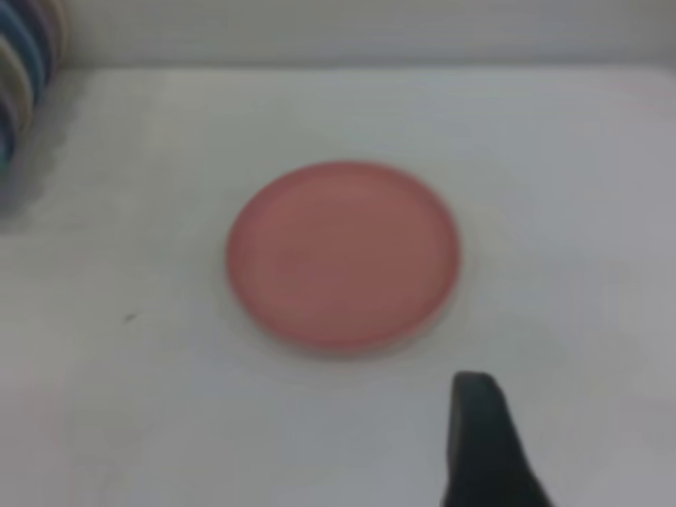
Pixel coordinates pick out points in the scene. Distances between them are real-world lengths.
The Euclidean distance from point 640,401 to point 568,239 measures 5.9 in.
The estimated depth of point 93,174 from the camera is 26.1 in.
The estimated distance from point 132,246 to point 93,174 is 4.4 in.
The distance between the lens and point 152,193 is 25.2 in.
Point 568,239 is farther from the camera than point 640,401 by 3.4 in.
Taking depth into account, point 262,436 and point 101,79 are 19.0 in apart.
